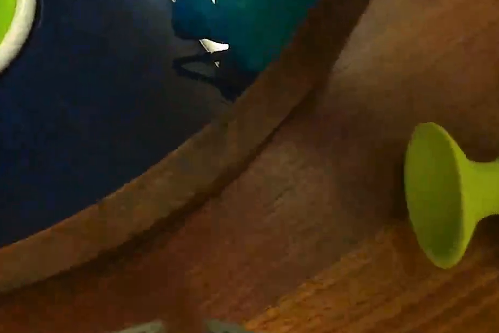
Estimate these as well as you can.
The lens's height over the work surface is 213 mm.
